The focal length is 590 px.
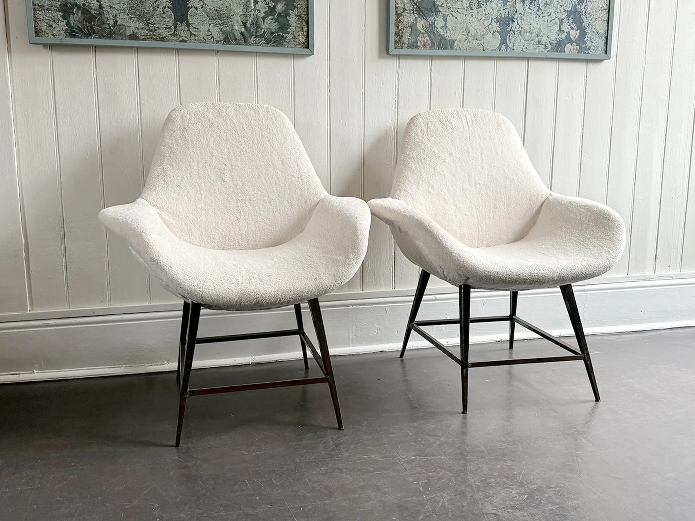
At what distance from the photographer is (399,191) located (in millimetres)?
1895

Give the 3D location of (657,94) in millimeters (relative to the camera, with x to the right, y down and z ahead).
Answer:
(1229, -659, 2324)

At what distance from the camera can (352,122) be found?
2.07 m

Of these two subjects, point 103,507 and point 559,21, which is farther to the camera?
point 559,21

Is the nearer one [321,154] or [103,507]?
[103,507]

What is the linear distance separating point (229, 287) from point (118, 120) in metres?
0.88

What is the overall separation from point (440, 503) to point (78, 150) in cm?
152

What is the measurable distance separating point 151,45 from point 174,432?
1.19 m

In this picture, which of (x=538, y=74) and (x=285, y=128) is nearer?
(x=285, y=128)

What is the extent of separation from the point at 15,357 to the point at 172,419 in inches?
26.2

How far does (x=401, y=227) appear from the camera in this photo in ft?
5.34

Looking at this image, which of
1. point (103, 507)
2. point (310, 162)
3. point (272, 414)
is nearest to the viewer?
point (103, 507)

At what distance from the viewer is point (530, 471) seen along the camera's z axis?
4.39ft

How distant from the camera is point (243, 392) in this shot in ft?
5.90

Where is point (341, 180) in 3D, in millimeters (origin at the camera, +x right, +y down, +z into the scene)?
(-21, -287, 2100)

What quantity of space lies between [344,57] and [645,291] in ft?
5.07

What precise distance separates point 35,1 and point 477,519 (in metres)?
1.86

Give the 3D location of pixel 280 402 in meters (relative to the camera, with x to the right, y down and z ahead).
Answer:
(-0.20, 0.42, 1.73)

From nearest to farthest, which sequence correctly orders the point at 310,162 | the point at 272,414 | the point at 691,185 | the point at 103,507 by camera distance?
the point at 103,507
the point at 272,414
the point at 310,162
the point at 691,185

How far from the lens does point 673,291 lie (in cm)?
245

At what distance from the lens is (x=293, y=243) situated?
167 centimetres

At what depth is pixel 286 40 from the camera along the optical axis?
1.95m

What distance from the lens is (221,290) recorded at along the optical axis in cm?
134
